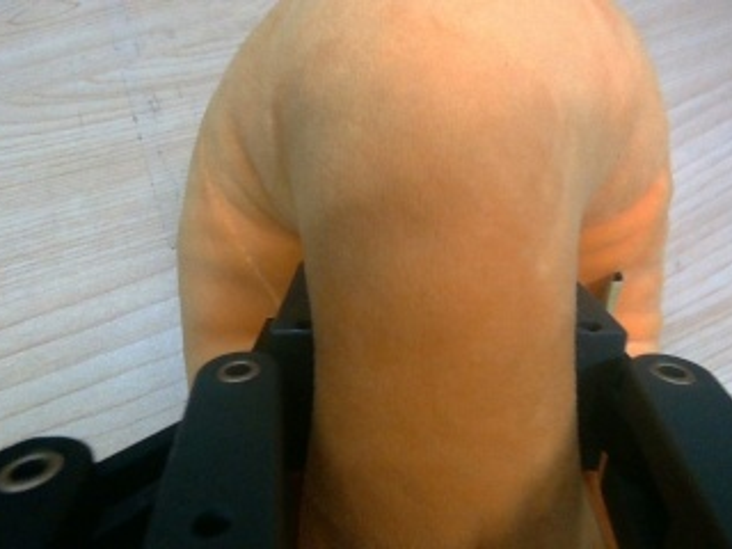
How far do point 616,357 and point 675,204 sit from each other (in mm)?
120

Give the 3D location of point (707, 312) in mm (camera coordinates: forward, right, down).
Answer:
(153, 108, 12)

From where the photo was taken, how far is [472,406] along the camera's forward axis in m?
0.07

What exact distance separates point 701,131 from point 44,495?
21.9 cm

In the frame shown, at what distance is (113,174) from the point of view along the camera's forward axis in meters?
0.19

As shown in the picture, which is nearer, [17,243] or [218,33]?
[17,243]

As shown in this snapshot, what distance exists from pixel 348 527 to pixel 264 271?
5.3 centimetres

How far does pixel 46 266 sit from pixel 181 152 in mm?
63

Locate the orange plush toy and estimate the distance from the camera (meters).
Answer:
[433,229], 0.066 meters

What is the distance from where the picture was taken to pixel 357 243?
69 millimetres

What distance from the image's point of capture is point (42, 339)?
6.56 inches

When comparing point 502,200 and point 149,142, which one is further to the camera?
point 149,142

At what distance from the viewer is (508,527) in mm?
67

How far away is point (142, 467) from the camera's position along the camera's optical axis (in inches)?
2.72

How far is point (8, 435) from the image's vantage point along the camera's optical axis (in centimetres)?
15.4

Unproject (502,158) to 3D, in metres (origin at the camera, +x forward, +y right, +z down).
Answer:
(0.066, 0.018, -0.016)

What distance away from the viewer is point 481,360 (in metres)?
0.07
